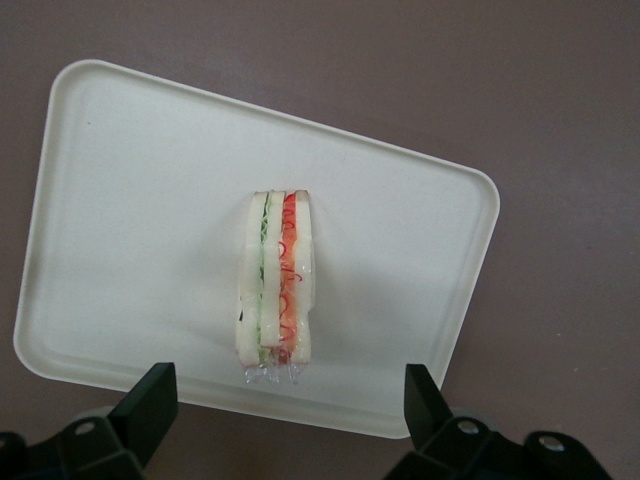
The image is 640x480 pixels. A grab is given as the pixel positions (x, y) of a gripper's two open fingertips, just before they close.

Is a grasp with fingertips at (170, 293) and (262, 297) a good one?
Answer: No

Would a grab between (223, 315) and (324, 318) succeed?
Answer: Yes

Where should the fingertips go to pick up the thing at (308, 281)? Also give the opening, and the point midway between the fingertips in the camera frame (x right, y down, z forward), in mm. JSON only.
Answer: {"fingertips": [[230, 304], [319, 309]], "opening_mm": 63, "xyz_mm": [-34, 44, 275]}

